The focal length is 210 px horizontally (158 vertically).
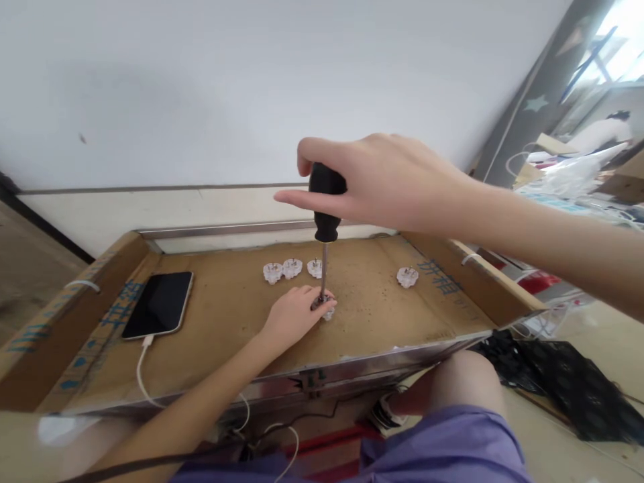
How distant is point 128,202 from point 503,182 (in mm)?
766

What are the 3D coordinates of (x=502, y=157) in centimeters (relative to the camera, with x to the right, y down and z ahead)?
(34.9, -21.6, 40.4)

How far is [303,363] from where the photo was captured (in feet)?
0.969

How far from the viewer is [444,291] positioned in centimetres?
40.9

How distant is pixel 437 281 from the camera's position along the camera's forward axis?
42.8cm

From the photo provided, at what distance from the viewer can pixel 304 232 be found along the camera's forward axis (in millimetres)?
566

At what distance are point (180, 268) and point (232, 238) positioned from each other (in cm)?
14.0

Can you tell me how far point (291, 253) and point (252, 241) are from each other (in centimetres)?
11.0

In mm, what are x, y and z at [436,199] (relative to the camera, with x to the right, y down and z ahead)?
(59, -29, 109)

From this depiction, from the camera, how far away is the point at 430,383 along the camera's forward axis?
47.5 cm

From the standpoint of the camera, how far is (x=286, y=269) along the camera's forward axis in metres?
0.435

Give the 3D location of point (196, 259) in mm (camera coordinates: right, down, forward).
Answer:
(-277, 52, 475)

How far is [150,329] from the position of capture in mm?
433

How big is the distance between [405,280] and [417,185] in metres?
0.361

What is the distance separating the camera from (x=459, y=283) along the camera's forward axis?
40.5cm

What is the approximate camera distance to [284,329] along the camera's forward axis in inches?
11.14
